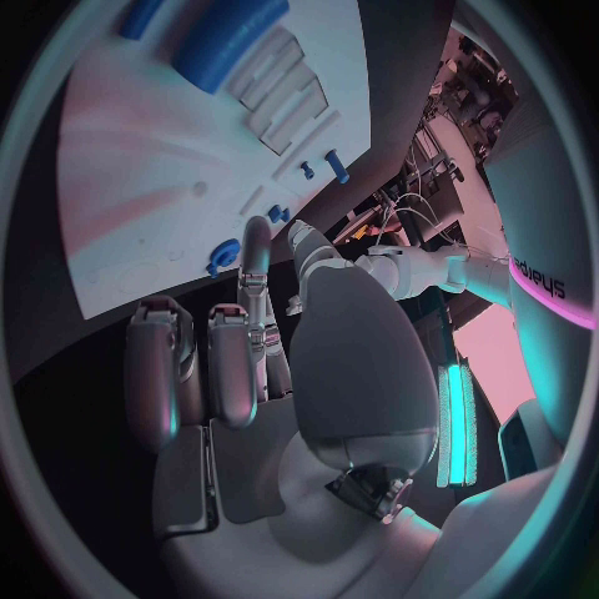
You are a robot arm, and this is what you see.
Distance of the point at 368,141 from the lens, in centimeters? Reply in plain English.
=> In this image, the depth of the point at 368,141 is roughly 24 cm.
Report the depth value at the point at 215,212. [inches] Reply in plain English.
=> The camera sees the point at 215,212 at a depth of 7 in.
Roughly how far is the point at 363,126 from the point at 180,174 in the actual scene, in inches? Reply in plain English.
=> The straight-line distance between the point at 363,126 and the point at 180,174 is 10 in.
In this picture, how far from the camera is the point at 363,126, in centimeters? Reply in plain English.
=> The point at 363,126 has a depth from the camera of 19 cm.
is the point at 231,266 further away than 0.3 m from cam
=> yep
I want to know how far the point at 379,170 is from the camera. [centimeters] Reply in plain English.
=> From where the picture was taken, the point at 379,170 is about 42 cm away.
